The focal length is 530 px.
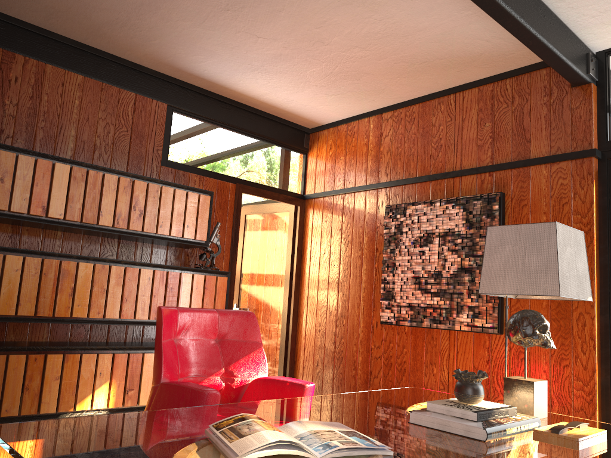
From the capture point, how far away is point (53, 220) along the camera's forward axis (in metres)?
2.96

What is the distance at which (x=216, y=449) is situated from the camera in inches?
51.3

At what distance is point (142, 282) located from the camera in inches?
129

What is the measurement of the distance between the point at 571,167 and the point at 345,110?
71.8 inches

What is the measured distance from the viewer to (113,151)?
3.52m

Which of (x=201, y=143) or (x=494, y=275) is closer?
(x=494, y=275)

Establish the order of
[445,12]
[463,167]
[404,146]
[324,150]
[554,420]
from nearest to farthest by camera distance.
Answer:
[554,420], [445,12], [463,167], [404,146], [324,150]

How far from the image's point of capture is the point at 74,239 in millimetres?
3314

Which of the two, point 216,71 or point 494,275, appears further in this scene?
point 216,71

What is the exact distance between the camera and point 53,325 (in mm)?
3201

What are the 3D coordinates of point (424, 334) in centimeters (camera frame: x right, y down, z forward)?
(81, 71, 359)

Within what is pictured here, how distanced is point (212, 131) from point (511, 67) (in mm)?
2172

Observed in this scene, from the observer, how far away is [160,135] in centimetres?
376

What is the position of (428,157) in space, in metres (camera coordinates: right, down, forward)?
(0.88, -0.51, 3.78)

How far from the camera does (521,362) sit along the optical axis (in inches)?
121

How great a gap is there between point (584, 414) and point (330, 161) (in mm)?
2638

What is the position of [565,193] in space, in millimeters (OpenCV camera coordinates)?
(1496, -204, 3039)

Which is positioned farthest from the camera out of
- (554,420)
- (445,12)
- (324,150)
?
(324,150)

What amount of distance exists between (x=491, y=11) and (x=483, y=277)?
1.22 m

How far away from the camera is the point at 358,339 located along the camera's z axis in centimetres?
401

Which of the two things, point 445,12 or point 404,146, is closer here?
point 445,12

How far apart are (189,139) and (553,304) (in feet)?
8.84

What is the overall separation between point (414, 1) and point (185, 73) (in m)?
1.77
